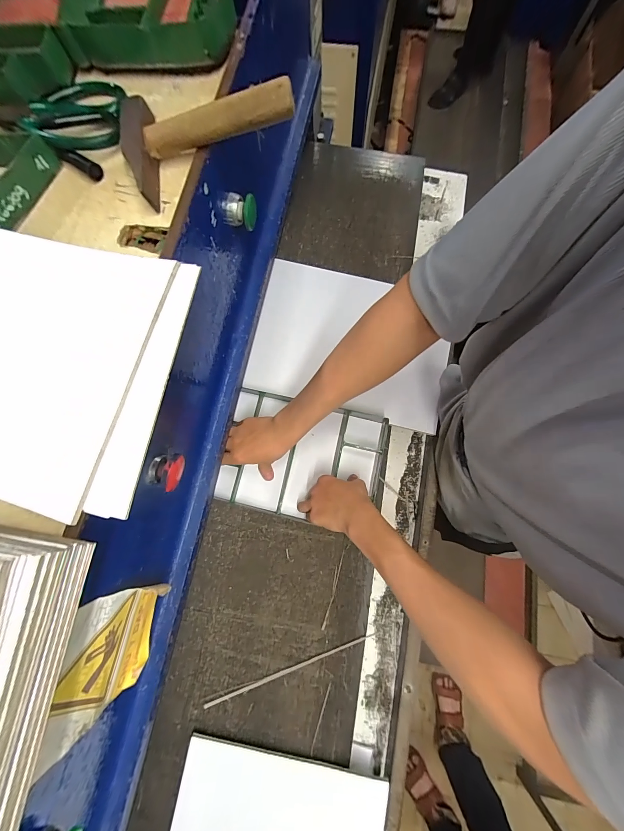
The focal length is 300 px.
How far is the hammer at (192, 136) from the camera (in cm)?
28.1
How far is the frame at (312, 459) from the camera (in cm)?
54.4
